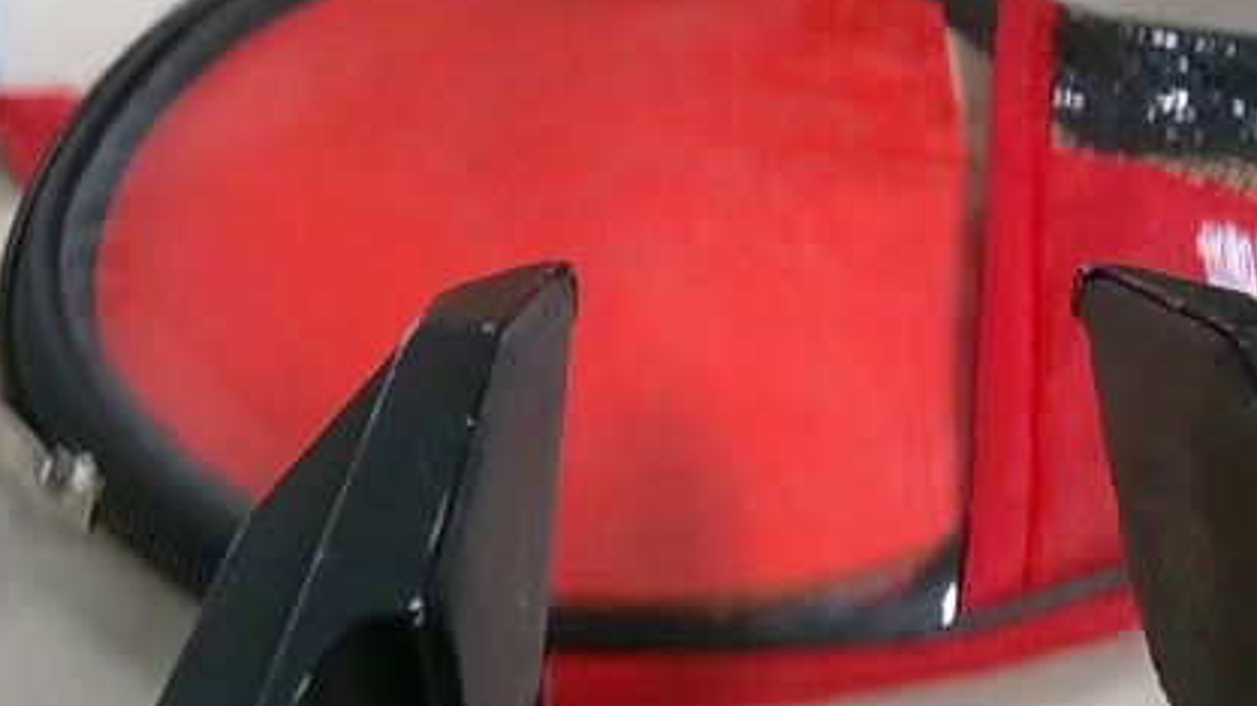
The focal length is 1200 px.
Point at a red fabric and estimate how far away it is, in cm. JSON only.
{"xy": [721, 128], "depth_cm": 22.4}
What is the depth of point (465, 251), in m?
0.198
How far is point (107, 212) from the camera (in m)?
0.189
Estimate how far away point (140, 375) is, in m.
0.172
